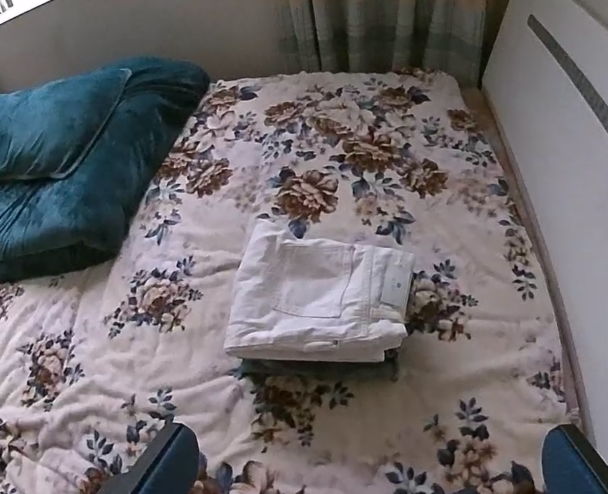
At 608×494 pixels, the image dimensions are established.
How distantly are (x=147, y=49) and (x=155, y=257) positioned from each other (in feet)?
3.848

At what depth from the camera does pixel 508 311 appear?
2.915ft

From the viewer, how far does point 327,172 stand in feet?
4.036

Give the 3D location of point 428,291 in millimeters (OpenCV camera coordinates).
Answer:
(270, 94, 949)

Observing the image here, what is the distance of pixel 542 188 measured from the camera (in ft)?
3.429

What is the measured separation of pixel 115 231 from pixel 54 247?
18.6 cm

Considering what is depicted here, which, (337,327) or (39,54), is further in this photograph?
(39,54)

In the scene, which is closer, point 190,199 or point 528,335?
point 528,335

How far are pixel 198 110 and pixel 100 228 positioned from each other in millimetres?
628

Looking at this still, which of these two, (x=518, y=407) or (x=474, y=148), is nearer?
(x=518, y=407)

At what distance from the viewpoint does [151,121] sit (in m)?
1.356

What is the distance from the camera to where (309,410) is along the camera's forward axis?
0.807 m

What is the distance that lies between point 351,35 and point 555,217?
3.505ft

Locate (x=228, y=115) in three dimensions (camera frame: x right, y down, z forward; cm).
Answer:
(-26.7, -45.4, 149.5)

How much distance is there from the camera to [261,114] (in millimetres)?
1462

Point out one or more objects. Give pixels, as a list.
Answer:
- darker folded garment (316, 369)

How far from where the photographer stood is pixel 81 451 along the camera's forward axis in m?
0.808

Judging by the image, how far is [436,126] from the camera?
1329 mm
